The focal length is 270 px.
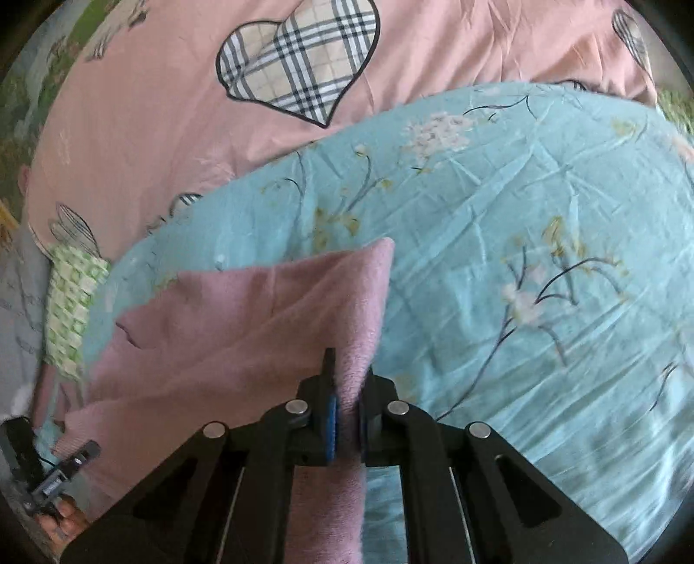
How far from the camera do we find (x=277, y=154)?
0.303m

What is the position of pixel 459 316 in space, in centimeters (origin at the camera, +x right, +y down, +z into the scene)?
(6.6, 1.7, 14.2)

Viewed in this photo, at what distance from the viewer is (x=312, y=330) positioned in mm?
147

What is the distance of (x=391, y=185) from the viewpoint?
20.2cm

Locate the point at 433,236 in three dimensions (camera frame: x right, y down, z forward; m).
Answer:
(0.059, -0.033, 0.167)

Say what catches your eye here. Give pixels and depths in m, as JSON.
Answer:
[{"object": "sweater", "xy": [243, 330], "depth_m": 0.188}]

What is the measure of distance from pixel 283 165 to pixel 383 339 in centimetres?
23.0

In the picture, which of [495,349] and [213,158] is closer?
[495,349]

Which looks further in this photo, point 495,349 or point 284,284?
point 284,284

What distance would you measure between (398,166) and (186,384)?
0.844 ft

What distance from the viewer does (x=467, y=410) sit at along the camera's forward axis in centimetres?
11.8

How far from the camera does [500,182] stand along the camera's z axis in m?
0.159

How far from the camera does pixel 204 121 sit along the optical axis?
0.256 m

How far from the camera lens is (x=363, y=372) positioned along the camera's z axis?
0.102m

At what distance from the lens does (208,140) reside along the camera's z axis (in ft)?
0.918

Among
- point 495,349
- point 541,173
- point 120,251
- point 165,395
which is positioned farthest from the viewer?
point 120,251

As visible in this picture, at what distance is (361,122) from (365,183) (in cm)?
10.7

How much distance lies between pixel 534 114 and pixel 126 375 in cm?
55.4
